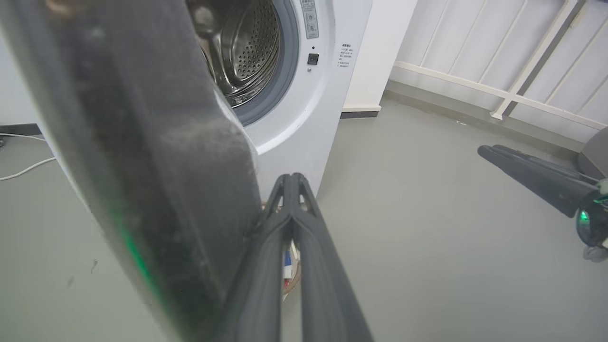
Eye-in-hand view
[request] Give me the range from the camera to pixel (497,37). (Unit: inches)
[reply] The camera is 52.6 inches from pixel (497,37).
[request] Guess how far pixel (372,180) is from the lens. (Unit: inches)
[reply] Pixel (372,180) sits about 37.7 inches away.
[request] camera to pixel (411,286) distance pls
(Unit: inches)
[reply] I'd estimate 24.8 inches.
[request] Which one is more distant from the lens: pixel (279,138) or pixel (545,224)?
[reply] Pixel (545,224) is the more distant one.
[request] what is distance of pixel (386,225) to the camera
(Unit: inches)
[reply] Depth: 31.0 inches.
